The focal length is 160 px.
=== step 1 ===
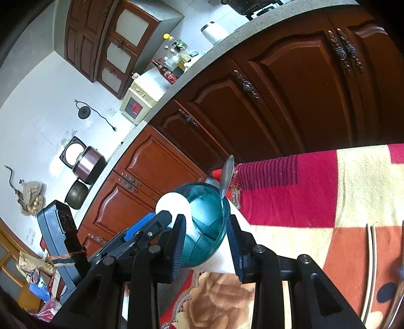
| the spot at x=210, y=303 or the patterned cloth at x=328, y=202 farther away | The spot at x=210, y=303. |
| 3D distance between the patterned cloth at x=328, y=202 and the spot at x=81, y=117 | 183 centimeters. |
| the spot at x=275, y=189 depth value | 25 centimeters. |
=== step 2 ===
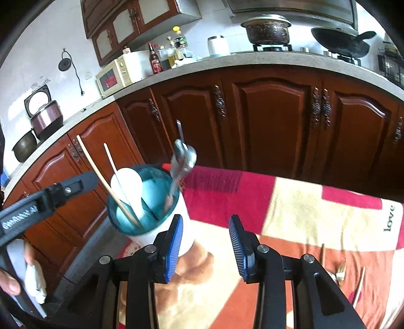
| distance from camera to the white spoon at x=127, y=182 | 24 centimeters. |
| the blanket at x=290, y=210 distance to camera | 24 centimeters. |
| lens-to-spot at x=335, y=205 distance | 20 centimeters. |
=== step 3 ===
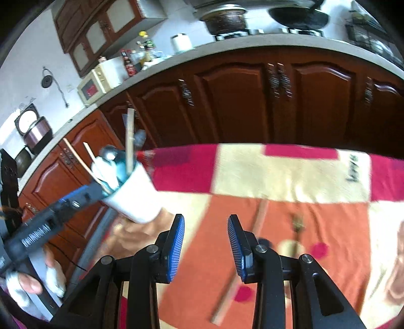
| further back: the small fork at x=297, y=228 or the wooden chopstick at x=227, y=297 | The small fork. |
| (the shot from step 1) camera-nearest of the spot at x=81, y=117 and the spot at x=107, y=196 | The spot at x=107, y=196. |
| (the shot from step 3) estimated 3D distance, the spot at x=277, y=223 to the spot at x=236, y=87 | 56 centimeters. |
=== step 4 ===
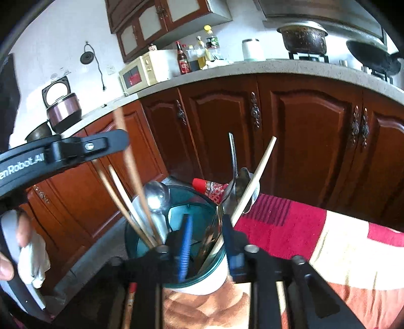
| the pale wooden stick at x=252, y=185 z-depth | 11 centimeters. |
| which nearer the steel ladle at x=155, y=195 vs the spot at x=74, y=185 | The steel ladle at x=155, y=195. |
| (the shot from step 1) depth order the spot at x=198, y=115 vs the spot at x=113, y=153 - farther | The spot at x=113, y=153. |
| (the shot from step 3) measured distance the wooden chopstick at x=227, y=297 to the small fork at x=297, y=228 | 15 centimeters. |
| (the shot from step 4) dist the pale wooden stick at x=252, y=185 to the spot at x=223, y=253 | 7 centimeters. |
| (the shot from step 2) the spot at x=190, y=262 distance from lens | 25 centimeters. |
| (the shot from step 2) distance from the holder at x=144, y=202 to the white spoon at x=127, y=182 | 4 centimeters. |
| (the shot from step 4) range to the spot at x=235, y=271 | 7 centimeters. |
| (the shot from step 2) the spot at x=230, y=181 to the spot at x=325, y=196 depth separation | 9 centimeters. |
